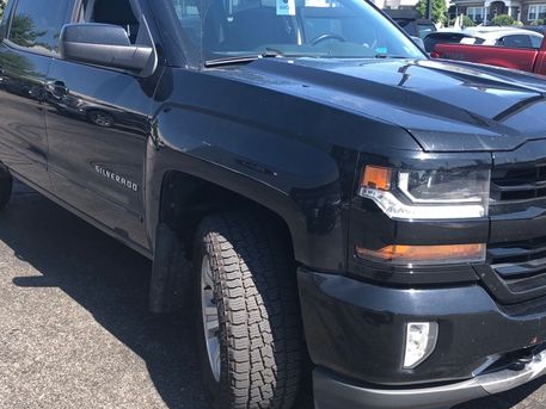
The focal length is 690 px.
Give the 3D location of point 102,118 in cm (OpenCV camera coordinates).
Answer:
(-84, -42, 344)

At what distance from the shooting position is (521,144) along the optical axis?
2199 mm

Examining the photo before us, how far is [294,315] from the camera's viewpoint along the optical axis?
2.54 m

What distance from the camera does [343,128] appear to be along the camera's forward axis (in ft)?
7.26

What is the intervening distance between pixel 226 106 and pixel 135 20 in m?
0.99

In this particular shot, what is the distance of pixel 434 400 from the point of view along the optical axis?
2.20 m

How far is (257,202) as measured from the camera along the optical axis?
2492 millimetres

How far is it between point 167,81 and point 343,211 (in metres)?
1.25

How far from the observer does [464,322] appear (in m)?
2.10

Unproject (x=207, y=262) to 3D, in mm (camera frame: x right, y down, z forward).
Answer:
(-264, 236, 2760)

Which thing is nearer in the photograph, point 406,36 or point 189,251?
point 189,251

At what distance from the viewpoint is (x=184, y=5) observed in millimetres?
3274

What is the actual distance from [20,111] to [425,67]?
2634mm

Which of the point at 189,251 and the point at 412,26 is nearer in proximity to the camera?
the point at 189,251

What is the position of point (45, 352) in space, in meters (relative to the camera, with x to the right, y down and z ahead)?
(-1.15, 0.75, 3.50)

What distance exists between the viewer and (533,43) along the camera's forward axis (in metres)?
12.8

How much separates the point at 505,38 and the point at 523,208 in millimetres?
11809

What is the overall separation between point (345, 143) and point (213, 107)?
75 cm

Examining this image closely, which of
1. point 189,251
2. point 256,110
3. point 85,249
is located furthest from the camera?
point 85,249

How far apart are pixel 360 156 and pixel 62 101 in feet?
7.50

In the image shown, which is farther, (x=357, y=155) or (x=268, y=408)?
(x=268, y=408)

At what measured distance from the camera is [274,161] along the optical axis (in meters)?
2.37

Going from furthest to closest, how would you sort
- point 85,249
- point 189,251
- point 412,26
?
1. point 412,26
2. point 85,249
3. point 189,251
